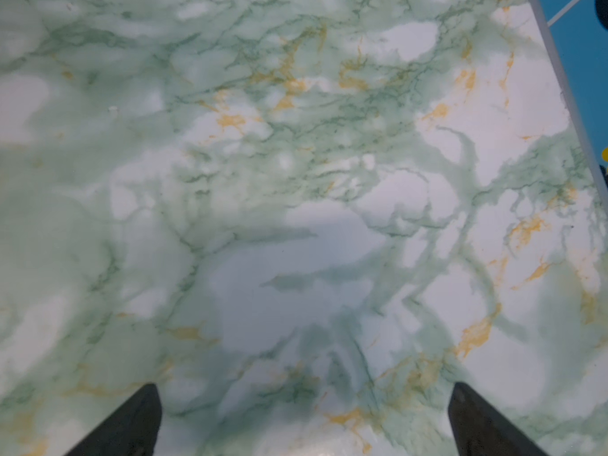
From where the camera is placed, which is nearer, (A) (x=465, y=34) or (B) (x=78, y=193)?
(B) (x=78, y=193)

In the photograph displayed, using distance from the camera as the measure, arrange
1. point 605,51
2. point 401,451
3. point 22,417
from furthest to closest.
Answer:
1. point 605,51
2. point 401,451
3. point 22,417

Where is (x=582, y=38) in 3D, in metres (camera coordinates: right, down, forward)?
(0.234, -0.150, 0.259)

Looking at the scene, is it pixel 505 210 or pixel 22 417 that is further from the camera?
pixel 505 210

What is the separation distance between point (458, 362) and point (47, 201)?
19.9 cm

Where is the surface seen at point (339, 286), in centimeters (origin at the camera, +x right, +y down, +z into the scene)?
(1.7, 2.6, 14.4)

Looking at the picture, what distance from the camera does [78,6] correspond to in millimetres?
139

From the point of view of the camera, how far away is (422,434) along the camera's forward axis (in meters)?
0.14

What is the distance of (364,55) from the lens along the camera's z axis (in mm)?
174

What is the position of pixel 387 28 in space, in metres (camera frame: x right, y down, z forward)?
(0.050, -0.112, 0.183)

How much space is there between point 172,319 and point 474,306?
0.15 metres

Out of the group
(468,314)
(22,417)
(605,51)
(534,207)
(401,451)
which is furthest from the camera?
(605,51)

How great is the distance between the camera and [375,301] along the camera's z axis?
14.7 cm

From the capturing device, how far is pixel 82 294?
0.12 m

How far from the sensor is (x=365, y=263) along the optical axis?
0.489 feet

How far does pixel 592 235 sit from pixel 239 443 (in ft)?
0.75

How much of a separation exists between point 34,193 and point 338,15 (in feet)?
0.57

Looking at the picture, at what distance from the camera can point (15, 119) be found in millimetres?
123

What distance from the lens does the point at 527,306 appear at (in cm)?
16.8

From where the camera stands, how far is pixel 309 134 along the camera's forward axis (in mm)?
155

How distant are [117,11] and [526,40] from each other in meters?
0.25

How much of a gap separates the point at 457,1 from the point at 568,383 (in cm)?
22.6

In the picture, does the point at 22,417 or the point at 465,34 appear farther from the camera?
the point at 465,34
